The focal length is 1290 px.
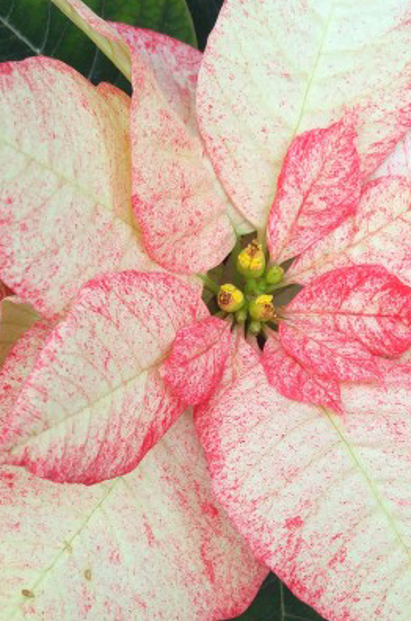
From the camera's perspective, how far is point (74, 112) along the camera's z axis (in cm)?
41

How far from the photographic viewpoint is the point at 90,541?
435 mm

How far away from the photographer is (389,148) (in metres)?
0.45

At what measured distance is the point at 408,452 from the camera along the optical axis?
1.42 ft

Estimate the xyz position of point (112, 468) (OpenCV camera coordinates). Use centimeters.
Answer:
(-3, 5, 40)

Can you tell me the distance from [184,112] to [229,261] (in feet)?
0.21

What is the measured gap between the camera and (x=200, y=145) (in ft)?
1.47

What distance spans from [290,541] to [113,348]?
3.4 inches

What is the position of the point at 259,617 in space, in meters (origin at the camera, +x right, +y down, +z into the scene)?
(0.02, 0.14, 0.60)

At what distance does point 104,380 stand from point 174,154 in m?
0.08

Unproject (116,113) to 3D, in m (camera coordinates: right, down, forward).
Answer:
(-0.03, -0.07, 0.42)

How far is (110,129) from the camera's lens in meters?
0.42

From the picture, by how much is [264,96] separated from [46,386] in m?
0.13

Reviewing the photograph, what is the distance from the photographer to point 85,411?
391mm

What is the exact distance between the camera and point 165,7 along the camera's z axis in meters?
0.53

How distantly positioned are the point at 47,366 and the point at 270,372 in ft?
0.32

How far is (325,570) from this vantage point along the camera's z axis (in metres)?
0.42

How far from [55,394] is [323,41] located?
0.16m
